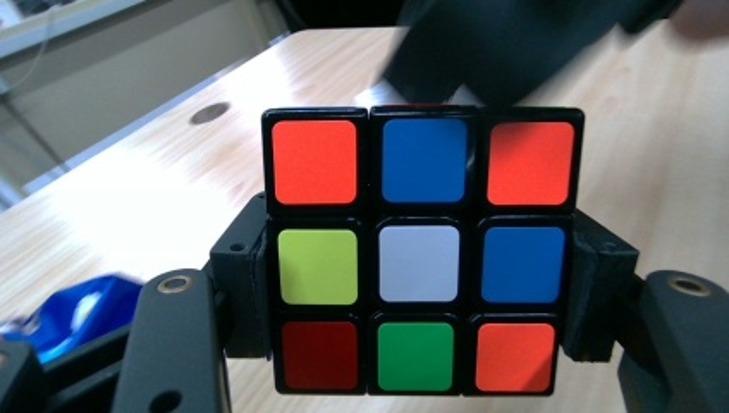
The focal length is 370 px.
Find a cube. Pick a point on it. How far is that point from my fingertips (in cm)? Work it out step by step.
Where the fingertips would meet: at (395, 231), depth: about 11.4 cm
Cube: at (418, 250), depth: about 7.7 cm
Forward = object depth - fingertip depth = 7.7 - 11.4 = -3.7 cm
Right of the fingertips: about 0.2 cm
Down from the fingertips: about 0.2 cm
Total distance = sqrt(forward^2 + right^2 + down^2) = sqrt((-3.7)^2 + 0.2^2 + 0.2^2) = 3.7 cm
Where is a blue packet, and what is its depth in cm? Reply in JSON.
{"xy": [73, 314], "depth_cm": 19.4}
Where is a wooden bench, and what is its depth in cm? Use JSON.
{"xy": [129, 172], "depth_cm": 37.5}
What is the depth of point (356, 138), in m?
0.07
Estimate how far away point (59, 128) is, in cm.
127.1
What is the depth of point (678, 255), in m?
0.17
